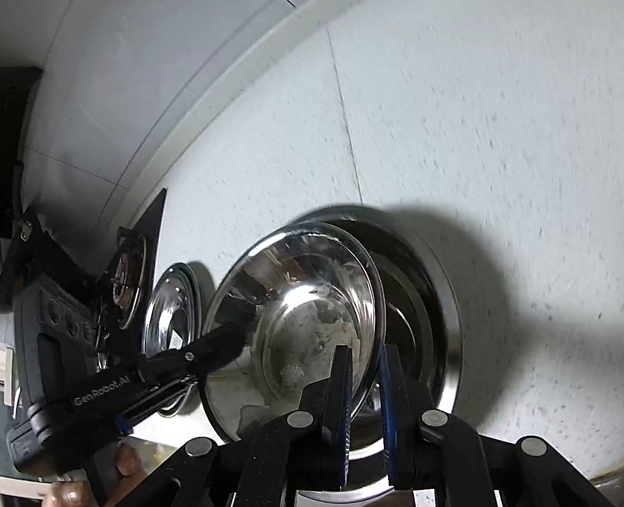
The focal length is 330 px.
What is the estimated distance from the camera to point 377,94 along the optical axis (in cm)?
27.4

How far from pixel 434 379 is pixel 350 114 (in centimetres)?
25.4

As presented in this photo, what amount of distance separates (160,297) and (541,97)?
484 mm

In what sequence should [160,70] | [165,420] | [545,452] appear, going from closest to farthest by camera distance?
[545,452], [165,420], [160,70]

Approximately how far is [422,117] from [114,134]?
61.1 cm

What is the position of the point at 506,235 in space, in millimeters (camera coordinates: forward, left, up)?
(162, -110, 12)

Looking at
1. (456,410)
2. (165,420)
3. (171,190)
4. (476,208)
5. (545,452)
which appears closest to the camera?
(545,452)

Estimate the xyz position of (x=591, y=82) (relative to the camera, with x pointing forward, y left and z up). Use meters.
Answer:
(0.137, -0.184, 0.124)

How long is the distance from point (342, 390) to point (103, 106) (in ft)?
2.161

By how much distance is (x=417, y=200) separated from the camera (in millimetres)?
212

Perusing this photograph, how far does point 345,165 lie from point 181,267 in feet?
0.821

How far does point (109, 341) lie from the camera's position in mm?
662

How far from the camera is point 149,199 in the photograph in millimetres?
703

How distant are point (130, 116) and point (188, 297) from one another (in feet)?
1.350

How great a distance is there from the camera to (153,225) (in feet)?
1.973

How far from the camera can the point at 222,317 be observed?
219mm

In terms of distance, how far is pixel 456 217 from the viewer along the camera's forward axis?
0.618ft

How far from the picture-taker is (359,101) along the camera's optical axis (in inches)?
11.33

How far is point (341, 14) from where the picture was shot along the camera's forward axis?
38.1cm

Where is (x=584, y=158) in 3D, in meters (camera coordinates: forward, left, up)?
(0.137, -0.157, 0.060)

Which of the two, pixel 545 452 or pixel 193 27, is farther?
pixel 193 27

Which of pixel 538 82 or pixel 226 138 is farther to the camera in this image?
pixel 226 138
